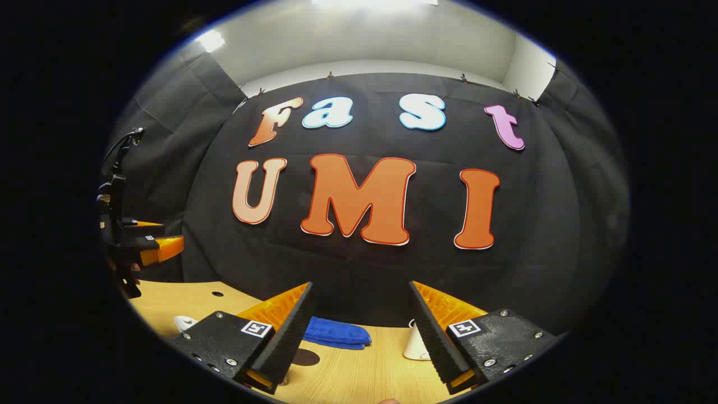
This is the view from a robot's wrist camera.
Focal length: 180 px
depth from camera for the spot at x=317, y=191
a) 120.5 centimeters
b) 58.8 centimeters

b) 58.8 centimeters

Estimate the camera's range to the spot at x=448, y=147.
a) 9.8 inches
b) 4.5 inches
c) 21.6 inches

c) 21.6 inches

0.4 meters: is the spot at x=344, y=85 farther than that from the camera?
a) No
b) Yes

b) Yes

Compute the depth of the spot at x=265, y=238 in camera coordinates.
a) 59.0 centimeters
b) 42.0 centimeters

a) 59.0 centimeters

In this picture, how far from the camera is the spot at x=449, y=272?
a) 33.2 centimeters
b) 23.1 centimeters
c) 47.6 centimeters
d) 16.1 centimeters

c) 47.6 centimeters

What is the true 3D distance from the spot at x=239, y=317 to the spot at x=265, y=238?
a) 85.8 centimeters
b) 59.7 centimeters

b) 59.7 centimeters

